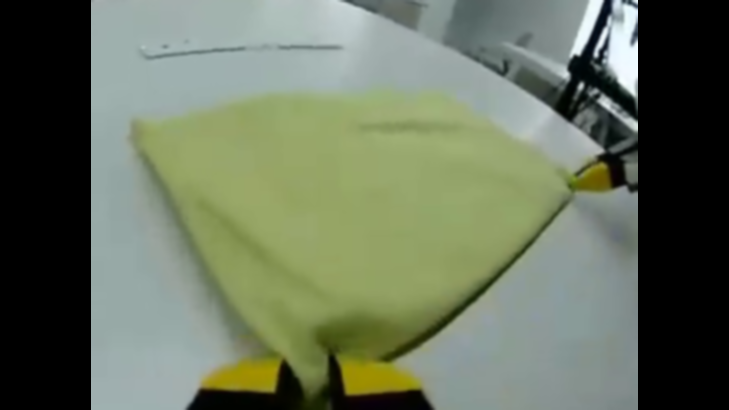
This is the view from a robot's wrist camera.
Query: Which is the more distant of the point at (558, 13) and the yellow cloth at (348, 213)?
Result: the point at (558, 13)
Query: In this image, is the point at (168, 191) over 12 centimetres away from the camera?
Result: yes
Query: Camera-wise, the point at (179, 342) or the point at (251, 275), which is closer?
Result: the point at (179, 342)
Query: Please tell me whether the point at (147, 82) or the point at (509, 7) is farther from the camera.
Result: the point at (509, 7)
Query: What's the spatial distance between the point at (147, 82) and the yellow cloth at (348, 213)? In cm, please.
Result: approx. 24.0 centimetres
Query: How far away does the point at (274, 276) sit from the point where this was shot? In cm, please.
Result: approx. 14.3 centimetres
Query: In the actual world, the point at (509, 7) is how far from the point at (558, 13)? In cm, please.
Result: approx. 73.9 centimetres
